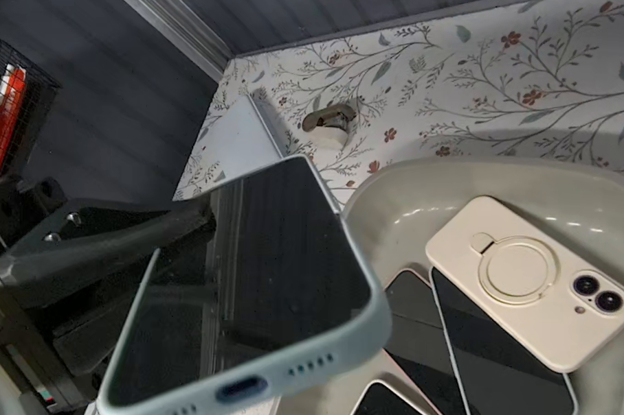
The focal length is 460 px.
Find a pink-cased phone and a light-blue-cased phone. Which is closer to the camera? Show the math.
Pink-cased phone: pixel (535, 285), depth ≈ 36.1 cm
Light-blue-cased phone: pixel (305, 323), depth ≈ 10.6 cm
Depths: 10.6 < 36.1
Closer: light-blue-cased phone
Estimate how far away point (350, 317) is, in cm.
10.0
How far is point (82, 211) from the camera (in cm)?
21.7
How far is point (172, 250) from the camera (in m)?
0.18
